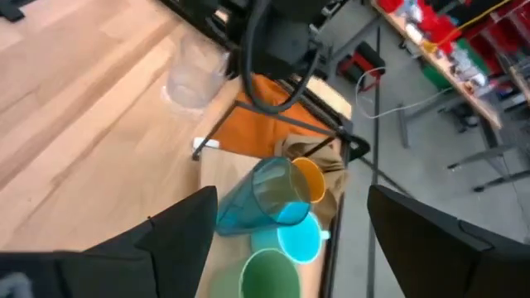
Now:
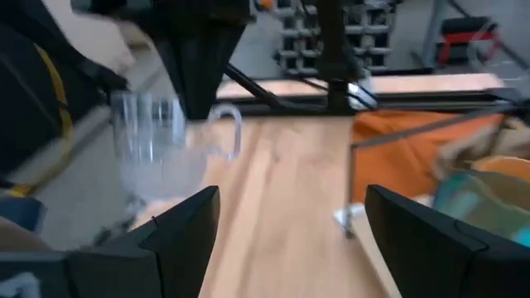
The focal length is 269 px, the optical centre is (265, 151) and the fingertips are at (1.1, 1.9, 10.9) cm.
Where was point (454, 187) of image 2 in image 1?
[276, 161]
